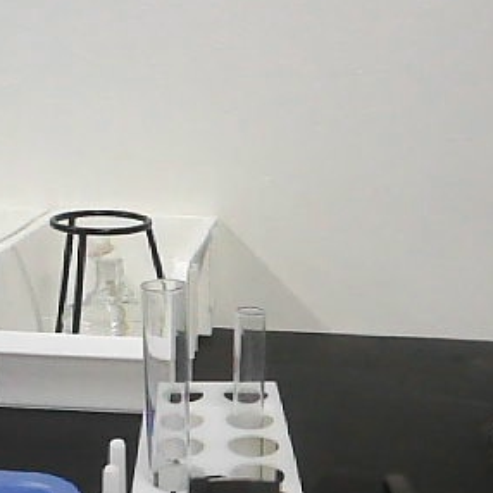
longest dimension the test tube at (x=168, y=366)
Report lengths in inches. 3.4 inches.
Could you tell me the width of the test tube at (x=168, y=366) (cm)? 1.7 centimetres.
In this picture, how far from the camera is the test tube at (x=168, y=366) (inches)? 13.3 inches.
